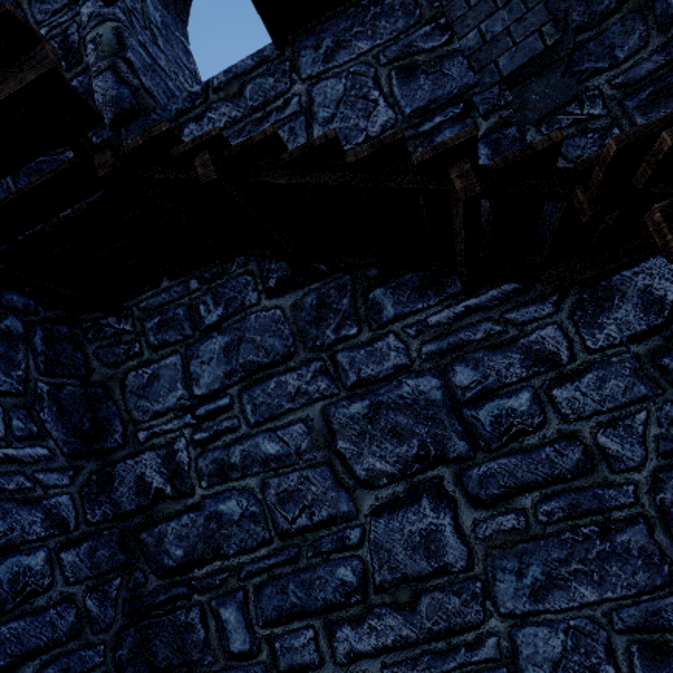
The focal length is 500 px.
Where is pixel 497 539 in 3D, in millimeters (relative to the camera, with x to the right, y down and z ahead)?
(1248, 1590, 3786)

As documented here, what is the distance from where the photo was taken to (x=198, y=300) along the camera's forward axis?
4898 millimetres

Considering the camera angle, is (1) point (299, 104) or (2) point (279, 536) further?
(1) point (299, 104)

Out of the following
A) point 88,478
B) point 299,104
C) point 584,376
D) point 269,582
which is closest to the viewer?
point 584,376

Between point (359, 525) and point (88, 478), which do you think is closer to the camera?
point (359, 525)

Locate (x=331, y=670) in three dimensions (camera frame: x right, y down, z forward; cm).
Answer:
(-4, 278, 389)

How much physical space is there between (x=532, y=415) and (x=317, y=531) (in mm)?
2017

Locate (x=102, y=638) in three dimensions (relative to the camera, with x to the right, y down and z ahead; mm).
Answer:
(-2007, 2594, 3962)

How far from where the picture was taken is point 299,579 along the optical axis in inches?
162

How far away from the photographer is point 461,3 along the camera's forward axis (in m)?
4.73

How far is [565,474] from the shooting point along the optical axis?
3.76 m

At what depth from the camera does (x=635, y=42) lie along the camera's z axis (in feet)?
13.9

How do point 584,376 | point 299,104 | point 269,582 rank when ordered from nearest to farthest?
point 584,376 < point 269,582 < point 299,104

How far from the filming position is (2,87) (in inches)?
113

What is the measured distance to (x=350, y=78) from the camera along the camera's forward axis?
493cm

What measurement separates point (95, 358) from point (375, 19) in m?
4.29

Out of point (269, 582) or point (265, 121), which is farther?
point (265, 121)

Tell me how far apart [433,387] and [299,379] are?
1194 mm

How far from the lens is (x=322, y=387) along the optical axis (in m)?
4.39

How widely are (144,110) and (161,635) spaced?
5.34m

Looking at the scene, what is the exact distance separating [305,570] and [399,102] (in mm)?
4261

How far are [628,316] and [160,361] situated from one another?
13.5ft

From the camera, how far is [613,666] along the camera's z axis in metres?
3.43
